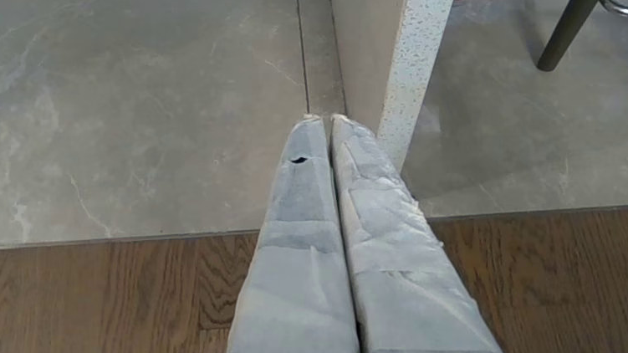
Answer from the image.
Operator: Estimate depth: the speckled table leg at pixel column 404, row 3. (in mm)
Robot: Around 453 mm
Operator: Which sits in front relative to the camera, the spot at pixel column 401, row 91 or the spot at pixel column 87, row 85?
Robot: The spot at pixel column 401, row 91
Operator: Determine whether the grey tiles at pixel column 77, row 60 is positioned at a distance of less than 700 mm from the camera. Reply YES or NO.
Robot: NO
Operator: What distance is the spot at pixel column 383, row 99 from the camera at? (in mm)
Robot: Around 575 mm
